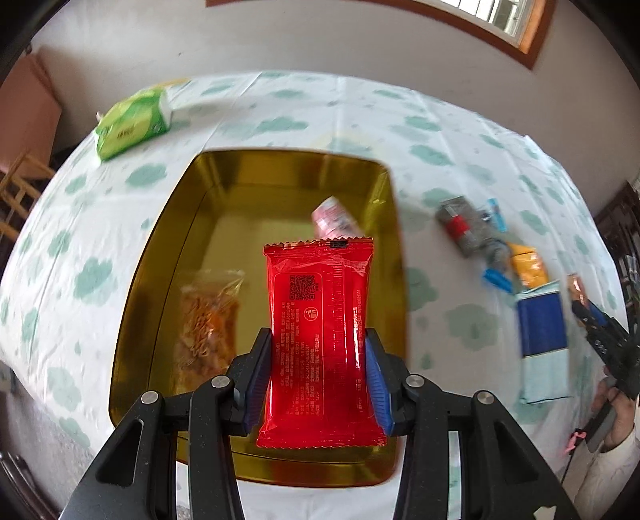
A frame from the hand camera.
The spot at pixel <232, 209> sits 22.3 centimeters from the camera.
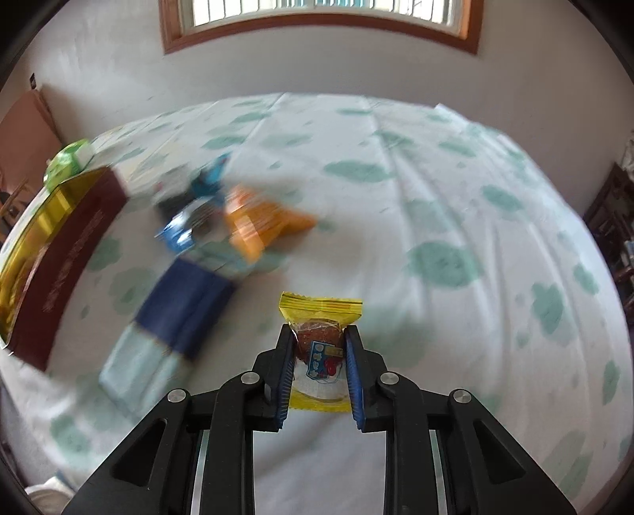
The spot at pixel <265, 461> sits 9.4 centimeters from the camera.
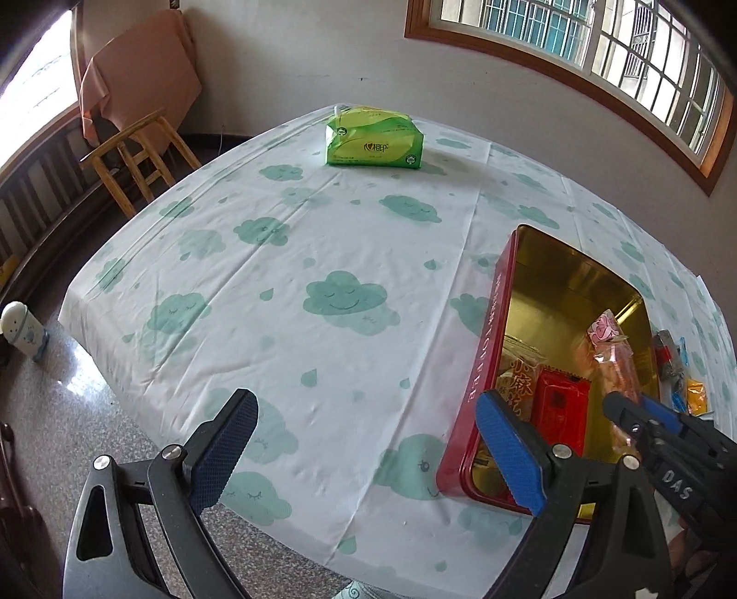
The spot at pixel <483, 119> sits 91.5 centimeters from the camera.
